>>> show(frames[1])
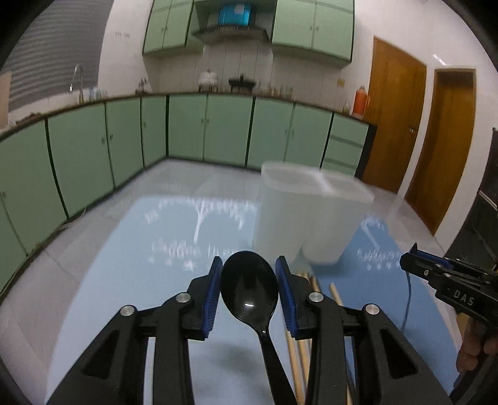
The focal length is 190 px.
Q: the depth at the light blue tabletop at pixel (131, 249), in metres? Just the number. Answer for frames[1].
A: 0.24
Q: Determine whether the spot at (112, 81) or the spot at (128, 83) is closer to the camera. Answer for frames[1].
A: spot at (112, 81)
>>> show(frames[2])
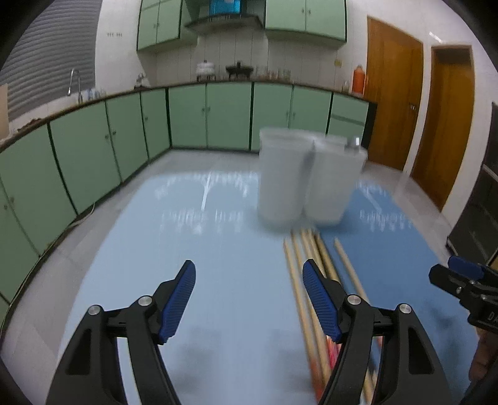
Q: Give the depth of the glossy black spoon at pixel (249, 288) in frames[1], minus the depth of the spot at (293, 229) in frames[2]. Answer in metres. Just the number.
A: -0.16
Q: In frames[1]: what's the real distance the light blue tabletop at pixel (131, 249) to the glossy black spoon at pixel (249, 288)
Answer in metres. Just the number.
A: 0.22
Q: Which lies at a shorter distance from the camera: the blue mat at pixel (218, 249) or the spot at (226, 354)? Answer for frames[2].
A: spot at (226, 354)
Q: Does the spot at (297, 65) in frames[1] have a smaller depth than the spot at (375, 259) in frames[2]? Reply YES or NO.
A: NO
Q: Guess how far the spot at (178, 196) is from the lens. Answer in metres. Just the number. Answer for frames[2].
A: 0.33
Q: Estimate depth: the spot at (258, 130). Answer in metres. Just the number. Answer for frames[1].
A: 1.69
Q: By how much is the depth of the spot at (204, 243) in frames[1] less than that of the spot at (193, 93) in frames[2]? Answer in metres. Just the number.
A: 1.33
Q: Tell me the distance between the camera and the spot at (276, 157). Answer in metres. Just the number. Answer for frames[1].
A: 1.79
